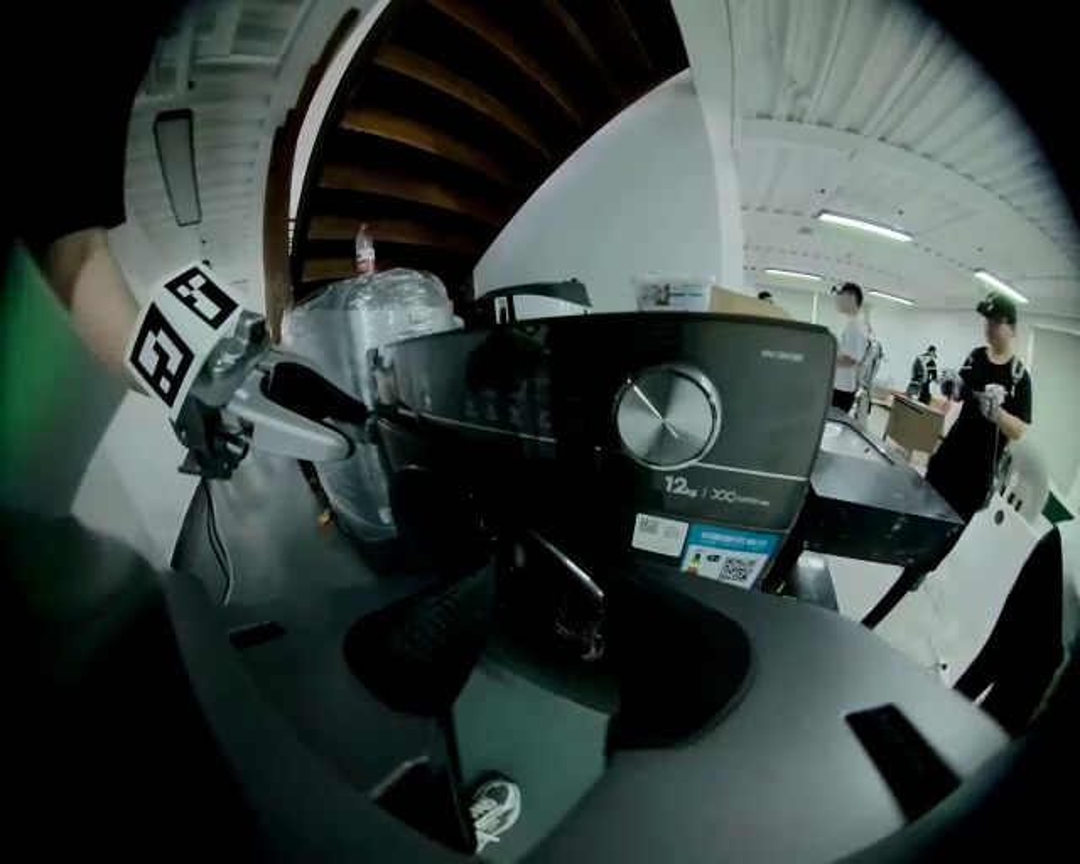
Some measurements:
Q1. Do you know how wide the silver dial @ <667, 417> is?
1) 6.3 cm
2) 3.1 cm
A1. 1

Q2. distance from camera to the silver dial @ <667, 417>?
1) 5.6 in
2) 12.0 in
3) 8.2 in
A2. 1

